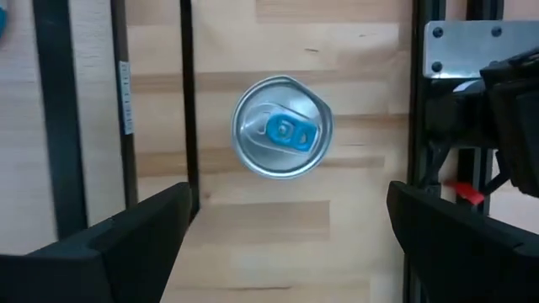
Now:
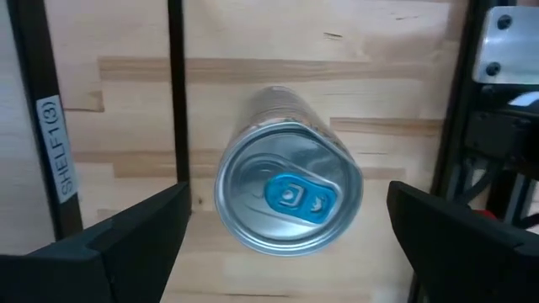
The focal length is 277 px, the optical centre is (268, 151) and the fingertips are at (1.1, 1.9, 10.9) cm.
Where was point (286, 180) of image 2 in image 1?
[280, 117]
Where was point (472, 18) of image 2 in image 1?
[416, 33]
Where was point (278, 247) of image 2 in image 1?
[278, 175]
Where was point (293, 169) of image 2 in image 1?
[285, 111]
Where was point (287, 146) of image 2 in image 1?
[280, 94]
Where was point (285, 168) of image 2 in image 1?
[279, 110]
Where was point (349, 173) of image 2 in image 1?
[323, 113]
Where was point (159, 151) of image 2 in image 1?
[173, 152]
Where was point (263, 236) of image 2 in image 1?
[266, 169]
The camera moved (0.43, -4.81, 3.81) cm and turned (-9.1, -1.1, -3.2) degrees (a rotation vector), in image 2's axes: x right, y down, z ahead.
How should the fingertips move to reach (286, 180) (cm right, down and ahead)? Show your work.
Same point in image 1: (280, 117)
Lens distortion: small
With the camera's turn undone = (280, 117) rotated by (9.1, 1.1, 3.2) degrees = (289, 72)
Parallax in y = 72 - 180 = -108 px
Pixels from centre = 72 - 151 = -79 px
Depth = (focal length · move down - pixels from centre · move ahead) / parallax = (277 · (-4.81) - (-79) · 3.81) / (-108) = (-1332.37 - (-300.99)) / (-108) = -1031.38 / (-108) = 9.5 cm
Right of the camera = (x - centre x) · depth / focal length = (286 - 268) · 9.5 / 277 = 0.6 cm
Down from the camera = (y - centre y) · depth / focal length = (180 - 151) · 9.5 / 277 = 1.0 cm
Offset = (right, down, depth) - fingertips = (0.6, 1.0, 9.5) - (1.1, 1.9, 10.9) = (-0.5, -0.9, -1.4) cm
Is that point where the fingertips would close? maybe
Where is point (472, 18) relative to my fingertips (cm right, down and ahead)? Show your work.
Same point in image 1: (416, 33)
Lens distortion: small
With the camera's turn undone = (416, 33) rotated by (9.1, 1.1, 3.2) degrees = (444, -15)
Parallax in y = -15 - 18 = -33 px
Pixels from centre = -15 - 151 = -166 px
Depth = (focal length · move down - pixels from centre · move ahead) / parallax = (277 · (-4.81) - (-166) · 3.81) / (-33) = (-1332.37 - (-632.46)) / (-33) = -699.91 / (-33) = 21.2 cm
Right of the camera ≈ 15.9 cm
Down from the camera ≈ -10.3 cm
Offset = (right, down, depth) - fingertips = (15.9, -10.3, 21.2) - (1.1, 1.9, 10.9) = (14.8, -12.2, 10.3) cm
Is that point where the fingertips would close? no
